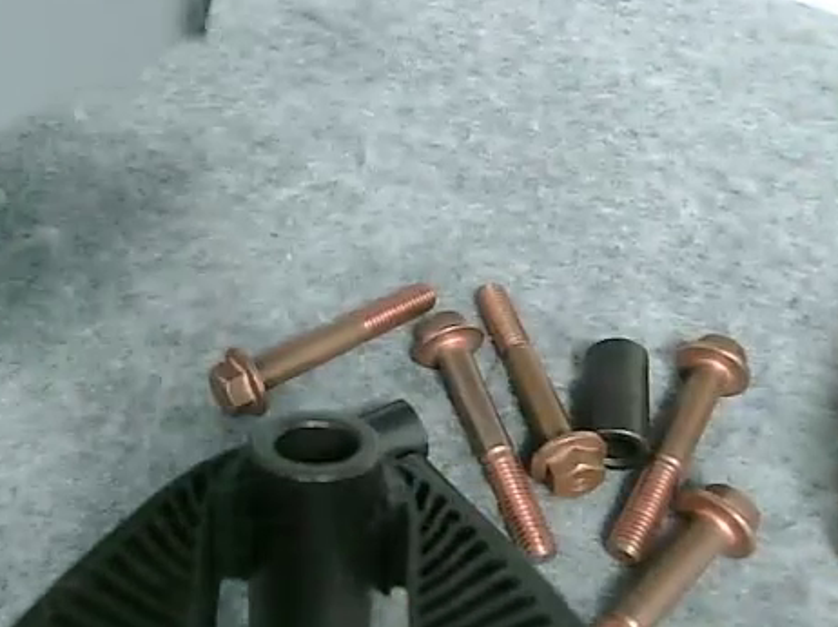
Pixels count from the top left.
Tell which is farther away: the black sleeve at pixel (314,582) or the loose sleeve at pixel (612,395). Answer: the loose sleeve
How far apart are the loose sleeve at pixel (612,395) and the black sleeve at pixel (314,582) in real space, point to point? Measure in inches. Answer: 5.0 inches
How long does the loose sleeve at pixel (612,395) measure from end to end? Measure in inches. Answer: 1.4 inches
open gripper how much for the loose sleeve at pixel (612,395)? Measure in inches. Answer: 0.9 inches
